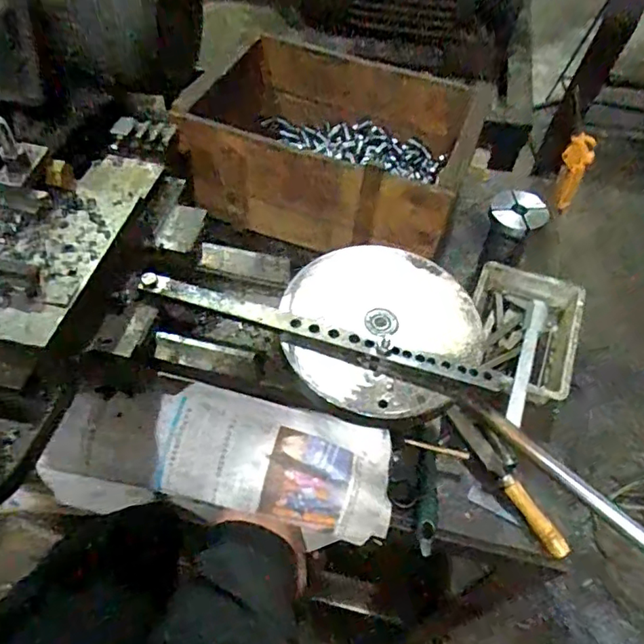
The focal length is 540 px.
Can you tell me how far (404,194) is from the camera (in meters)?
0.589

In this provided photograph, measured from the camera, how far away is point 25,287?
16.96 inches

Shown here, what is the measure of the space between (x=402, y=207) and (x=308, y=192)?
135 millimetres

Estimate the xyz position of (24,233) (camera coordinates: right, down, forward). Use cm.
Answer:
(-25.5, -7.6, 46.5)

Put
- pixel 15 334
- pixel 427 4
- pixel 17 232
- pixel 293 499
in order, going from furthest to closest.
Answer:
pixel 427 4 → pixel 293 499 → pixel 17 232 → pixel 15 334

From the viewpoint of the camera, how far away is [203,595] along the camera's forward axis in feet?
1.755

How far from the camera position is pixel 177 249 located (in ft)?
1.809

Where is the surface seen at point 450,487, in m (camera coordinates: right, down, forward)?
(0.132, 0.170, 0.559)

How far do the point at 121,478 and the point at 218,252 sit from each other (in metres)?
0.265

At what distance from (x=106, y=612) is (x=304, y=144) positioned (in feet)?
2.025

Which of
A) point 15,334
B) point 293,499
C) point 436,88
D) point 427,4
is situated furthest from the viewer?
point 427,4

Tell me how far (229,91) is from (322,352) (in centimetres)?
49.5

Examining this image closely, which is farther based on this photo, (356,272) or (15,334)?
(356,272)

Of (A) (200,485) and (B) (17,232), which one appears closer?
(B) (17,232)

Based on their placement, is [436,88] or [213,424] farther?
[436,88]

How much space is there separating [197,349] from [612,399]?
1.338 meters

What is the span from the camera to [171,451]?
55.5 cm

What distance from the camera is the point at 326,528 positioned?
1.830ft

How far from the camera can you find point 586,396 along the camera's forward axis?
1.484 m

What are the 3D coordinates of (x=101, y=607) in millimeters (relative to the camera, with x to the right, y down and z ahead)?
(-216, 280, 533)

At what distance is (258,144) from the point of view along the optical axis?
624mm

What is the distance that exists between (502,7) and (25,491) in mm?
944

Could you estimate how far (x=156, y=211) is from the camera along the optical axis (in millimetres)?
538
